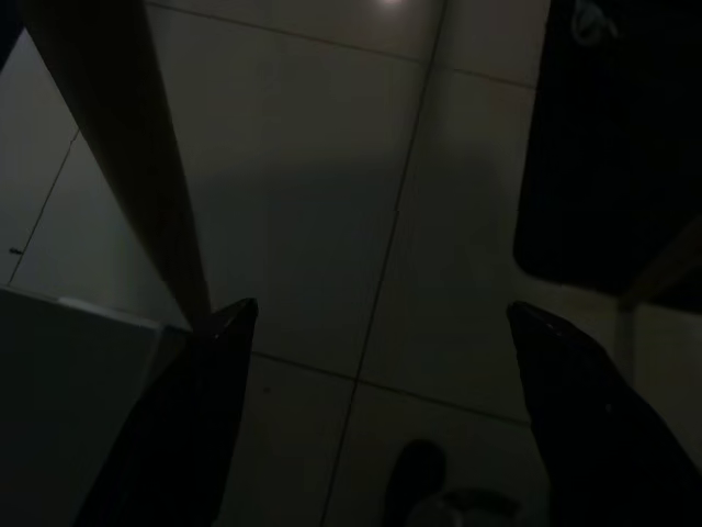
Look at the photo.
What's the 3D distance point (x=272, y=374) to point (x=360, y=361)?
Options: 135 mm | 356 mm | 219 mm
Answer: 135 mm
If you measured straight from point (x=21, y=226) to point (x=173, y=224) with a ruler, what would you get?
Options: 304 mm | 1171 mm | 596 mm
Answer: 596 mm
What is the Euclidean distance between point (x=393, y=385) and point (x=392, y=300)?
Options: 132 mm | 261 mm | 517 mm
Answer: 132 mm
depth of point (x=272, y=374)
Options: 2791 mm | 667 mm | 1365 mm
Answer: 667 mm
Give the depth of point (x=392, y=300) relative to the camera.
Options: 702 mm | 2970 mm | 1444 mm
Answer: 702 mm
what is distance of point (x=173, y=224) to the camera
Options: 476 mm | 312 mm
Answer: 312 mm
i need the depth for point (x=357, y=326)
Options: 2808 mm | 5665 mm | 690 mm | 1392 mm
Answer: 690 mm
